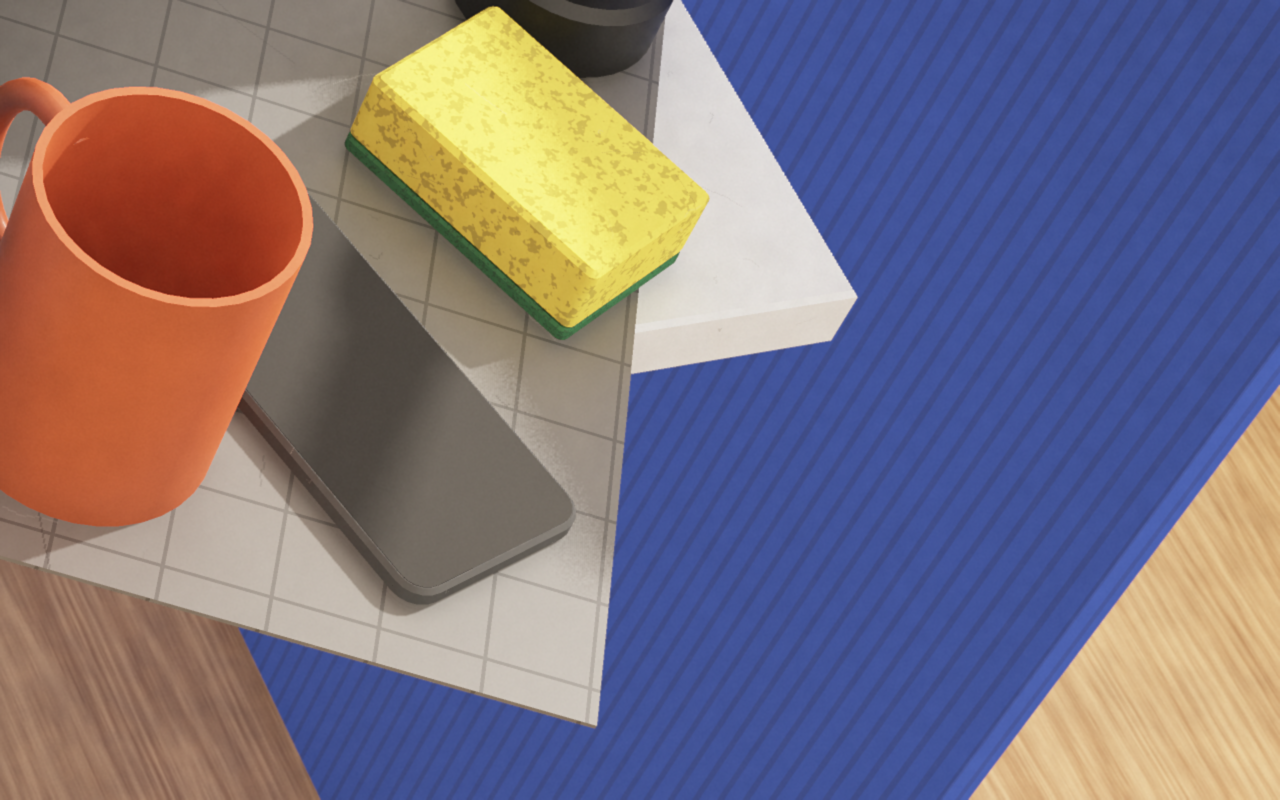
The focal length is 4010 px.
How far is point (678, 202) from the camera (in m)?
1.355
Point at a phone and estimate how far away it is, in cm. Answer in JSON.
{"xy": [395, 432], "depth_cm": 128.1}
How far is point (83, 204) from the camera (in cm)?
122.8
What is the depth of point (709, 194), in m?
1.418
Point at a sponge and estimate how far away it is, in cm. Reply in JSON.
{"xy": [526, 171], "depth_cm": 133.8}
